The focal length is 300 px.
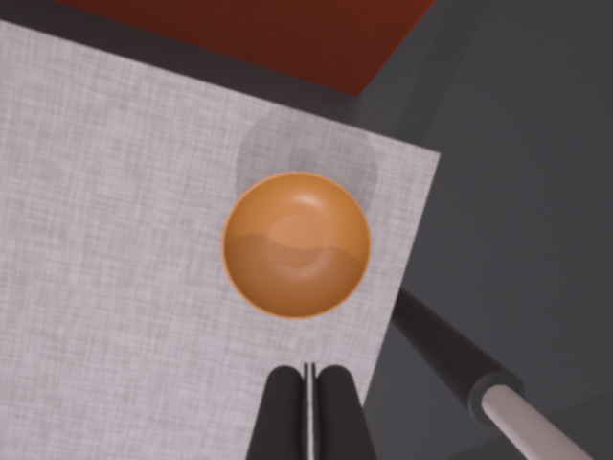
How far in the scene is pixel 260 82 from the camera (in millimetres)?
1184

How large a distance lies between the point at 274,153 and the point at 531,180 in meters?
1.400

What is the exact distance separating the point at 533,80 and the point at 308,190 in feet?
4.710

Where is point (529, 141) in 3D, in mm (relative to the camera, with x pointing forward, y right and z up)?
(1303, 965, 384)

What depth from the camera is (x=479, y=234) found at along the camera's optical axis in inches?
52.65

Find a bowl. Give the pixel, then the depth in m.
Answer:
(296, 245), 0.400 m

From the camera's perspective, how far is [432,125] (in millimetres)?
1260

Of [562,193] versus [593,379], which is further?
[593,379]

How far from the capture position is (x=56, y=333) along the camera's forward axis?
392 millimetres

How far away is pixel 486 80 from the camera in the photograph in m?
1.256

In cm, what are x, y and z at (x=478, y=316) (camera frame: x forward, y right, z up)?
(138.7, 79.3, -40.0)

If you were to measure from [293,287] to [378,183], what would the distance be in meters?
0.180

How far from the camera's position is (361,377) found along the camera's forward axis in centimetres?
43.6

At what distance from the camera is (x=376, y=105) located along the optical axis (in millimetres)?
1232

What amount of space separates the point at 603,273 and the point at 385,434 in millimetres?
1276

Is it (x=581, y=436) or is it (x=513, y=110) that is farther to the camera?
(x=581, y=436)

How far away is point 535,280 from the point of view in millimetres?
1388
